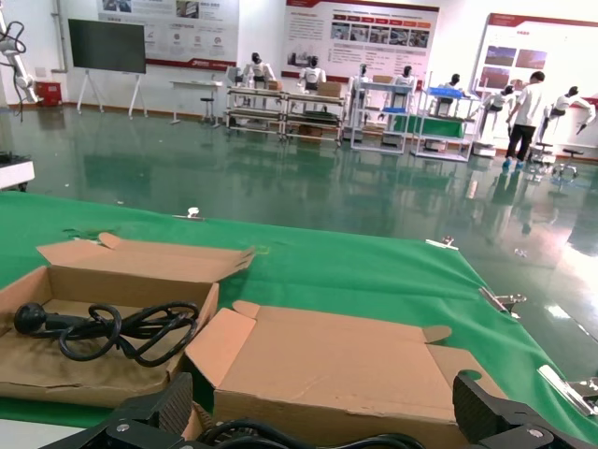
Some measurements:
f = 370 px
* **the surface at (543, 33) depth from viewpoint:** 559.2 cm
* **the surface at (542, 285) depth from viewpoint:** 254.6 cm
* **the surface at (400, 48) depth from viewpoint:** 619.8 cm
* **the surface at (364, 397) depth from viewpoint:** 35.6 cm
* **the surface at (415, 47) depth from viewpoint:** 616.3 cm
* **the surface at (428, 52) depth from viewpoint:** 616.3 cm
